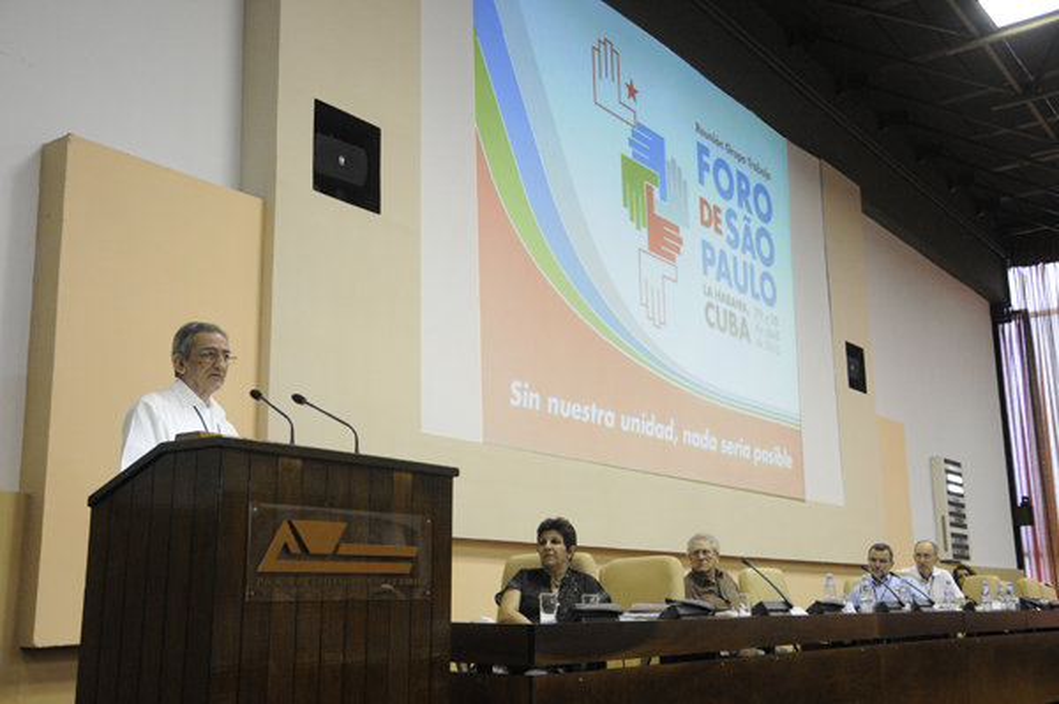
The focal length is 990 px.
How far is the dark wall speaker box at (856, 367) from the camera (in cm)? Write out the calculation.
Edges: (854, 344), (857, 392)
True size across the view: about 37.5 cm
Size in pixels = sqrt((857 - 854)^2 + (392 - 344)^2) = 48 px
Distance = focal length * true size / size in pixels = 990 * 37.5 / 48 = 773.4 cm
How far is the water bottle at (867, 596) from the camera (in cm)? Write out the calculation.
Edges: (867, 575), (867, 613)
True size across the view: about 15.8 cm
Size in pixels = 613 - 575 = 38 px
Distance = focal length * true size / size in pixels = 990 * 15.8 / 38 = 411.6 cm
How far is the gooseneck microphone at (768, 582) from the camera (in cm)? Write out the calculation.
Edges: (742, 557), (793, 607)
True size across the view: about 23.5 cm
Size in pixels = sqrt((793 - 742)^2 + (607 - 557)^2) = 71 px
Distance = focal length * true size / size in pixels = 990 * 23.5 / 71 = 327.7 cm
